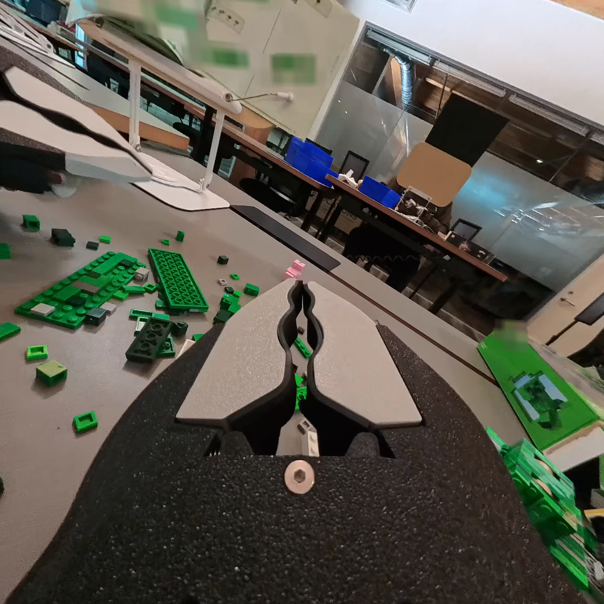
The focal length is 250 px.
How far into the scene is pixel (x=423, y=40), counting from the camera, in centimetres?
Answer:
Approximately 287.4 centimetres.
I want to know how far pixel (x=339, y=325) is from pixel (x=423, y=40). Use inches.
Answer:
Approximately 169.0 inches.
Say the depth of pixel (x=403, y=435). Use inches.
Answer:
Approximately 2.4 inches.
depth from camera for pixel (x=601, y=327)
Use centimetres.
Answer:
Approximately 301.6 centimetres.
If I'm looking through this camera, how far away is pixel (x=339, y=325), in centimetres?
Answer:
Approximately 9.5 centimetres.
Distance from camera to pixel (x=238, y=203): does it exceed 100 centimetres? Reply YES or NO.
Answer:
NO.
